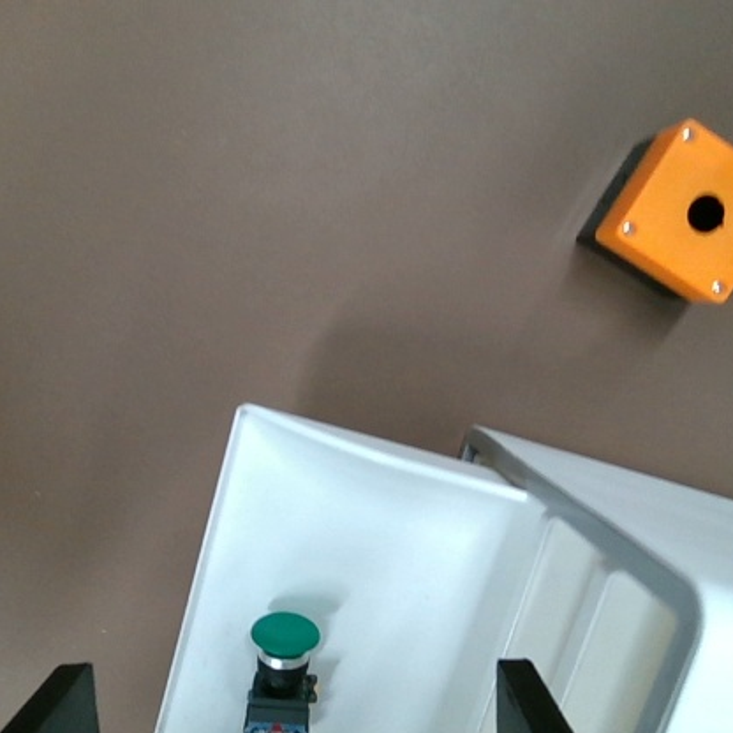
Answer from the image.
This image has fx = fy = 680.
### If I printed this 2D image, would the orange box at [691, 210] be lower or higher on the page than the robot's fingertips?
Higher

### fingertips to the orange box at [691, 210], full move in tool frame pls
Right by 211 mm, then up by 155 mm, then forward by 235 mm

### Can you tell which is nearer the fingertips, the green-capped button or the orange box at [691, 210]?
The green-capped button

